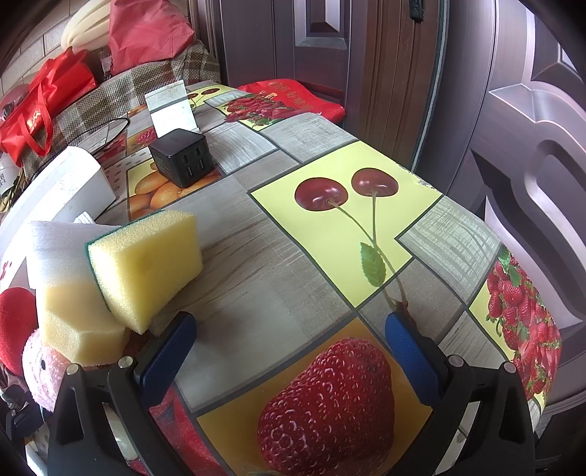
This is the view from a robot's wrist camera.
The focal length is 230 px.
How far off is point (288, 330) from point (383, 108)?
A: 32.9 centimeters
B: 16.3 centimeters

A

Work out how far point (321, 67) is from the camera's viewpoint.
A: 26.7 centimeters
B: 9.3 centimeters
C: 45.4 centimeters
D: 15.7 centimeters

C

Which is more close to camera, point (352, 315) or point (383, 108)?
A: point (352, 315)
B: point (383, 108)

A

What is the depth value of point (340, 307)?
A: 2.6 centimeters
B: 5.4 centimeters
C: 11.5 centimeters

C

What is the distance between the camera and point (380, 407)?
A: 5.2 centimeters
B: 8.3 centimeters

B

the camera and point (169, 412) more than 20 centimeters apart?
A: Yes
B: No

B

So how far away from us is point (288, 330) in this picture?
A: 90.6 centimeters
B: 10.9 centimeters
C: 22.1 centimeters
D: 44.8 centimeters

B

